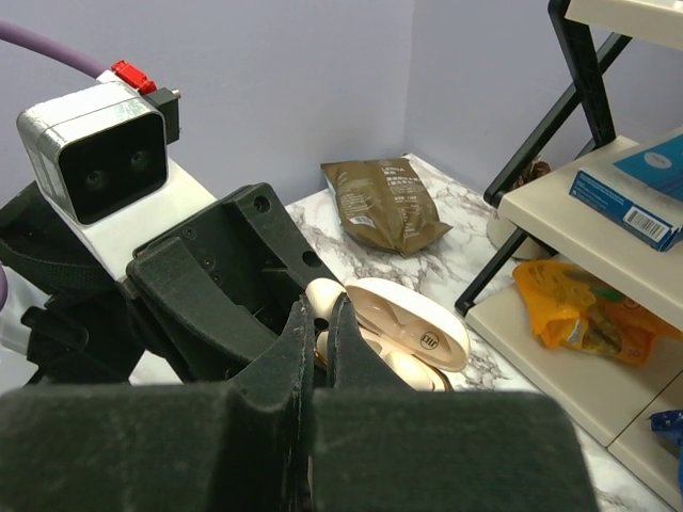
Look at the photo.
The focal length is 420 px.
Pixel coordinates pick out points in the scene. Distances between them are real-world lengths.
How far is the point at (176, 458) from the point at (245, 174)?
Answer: Approximately 31.4 in.
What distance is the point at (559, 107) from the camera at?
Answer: Approximately 17.7 in.
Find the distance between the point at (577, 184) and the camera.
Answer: Approximately 17.9 in.
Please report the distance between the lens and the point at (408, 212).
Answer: Approximately 30.4 in.
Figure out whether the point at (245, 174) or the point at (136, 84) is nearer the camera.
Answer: The point at (136, 84).
